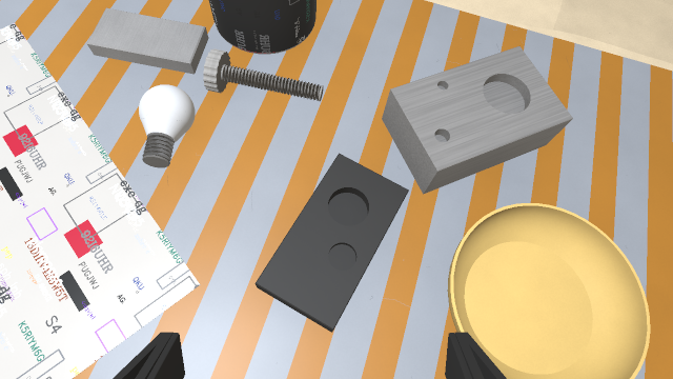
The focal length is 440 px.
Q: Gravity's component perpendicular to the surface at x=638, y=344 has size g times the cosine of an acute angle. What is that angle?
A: 82°
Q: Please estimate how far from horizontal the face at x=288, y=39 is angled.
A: 90°
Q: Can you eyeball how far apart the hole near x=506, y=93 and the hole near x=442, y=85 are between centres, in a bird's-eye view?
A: 4 centimetres
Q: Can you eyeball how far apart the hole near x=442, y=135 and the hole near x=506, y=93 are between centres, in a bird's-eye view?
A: 5 centimetres
